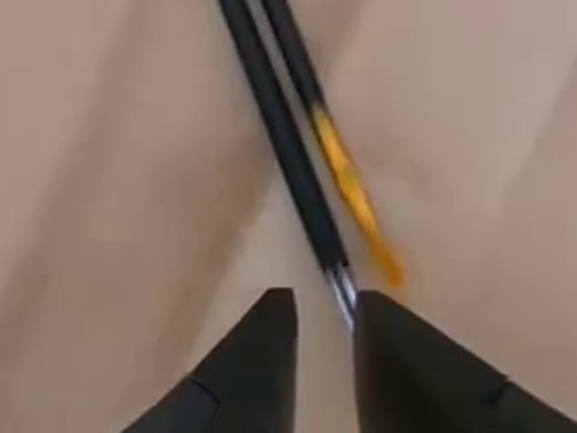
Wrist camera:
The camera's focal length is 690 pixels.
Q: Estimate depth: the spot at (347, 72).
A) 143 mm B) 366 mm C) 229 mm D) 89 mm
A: A
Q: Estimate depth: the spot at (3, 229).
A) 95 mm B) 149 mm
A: B
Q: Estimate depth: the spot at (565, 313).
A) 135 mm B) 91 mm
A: A
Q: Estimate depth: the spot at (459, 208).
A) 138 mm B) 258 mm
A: A
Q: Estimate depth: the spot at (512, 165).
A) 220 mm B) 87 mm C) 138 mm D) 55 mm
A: C
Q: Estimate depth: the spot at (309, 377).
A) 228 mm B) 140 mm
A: B
